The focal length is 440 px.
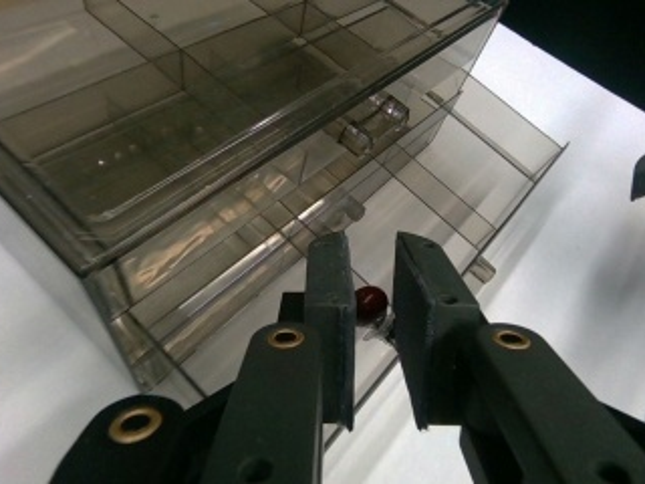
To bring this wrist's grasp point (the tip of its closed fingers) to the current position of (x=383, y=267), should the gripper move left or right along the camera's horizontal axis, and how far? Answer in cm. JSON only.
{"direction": "right", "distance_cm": 2.2}

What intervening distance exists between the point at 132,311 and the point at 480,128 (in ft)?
0.708

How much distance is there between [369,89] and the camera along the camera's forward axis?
156mm

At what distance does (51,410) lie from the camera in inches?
6.81

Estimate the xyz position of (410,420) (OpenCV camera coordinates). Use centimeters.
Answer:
(4.1, 8.2, 20.0)

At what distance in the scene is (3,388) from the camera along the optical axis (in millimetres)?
174

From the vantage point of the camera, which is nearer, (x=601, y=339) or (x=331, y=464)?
(x=331, y=464)

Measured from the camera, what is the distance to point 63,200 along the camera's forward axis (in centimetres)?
10.4

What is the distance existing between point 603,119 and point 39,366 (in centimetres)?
42.5

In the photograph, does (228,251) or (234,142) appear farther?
(228,251)

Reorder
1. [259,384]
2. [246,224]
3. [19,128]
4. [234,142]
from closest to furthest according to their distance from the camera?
[259,384] → [234,142] → [246,224] → [19,128]

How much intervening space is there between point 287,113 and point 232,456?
0.109 meters

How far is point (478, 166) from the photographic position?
0.301 m

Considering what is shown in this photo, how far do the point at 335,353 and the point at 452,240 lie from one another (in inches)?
7.84

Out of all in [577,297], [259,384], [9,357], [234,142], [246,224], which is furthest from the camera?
[577,297]

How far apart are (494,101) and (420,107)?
0.180 feet

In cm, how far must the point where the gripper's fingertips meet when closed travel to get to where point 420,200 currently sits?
17.0

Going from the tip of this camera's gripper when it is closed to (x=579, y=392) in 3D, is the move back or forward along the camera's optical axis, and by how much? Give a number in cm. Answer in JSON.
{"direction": "back", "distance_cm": 5.5}

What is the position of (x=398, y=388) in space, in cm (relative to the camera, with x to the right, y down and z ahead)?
(3.6, 7.0, 20.7)

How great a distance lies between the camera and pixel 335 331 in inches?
3.04

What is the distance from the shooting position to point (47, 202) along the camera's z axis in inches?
4.05

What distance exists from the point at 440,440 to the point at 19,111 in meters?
0.275

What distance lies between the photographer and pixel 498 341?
7.0 centimetres

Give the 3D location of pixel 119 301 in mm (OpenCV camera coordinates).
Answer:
(-53, 16, 116)

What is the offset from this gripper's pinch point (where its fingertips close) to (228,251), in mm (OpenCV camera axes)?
(-45, -4, 39)

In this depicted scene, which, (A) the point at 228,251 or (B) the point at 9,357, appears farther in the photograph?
(B) the point at 9,357

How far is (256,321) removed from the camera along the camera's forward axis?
0.684ft
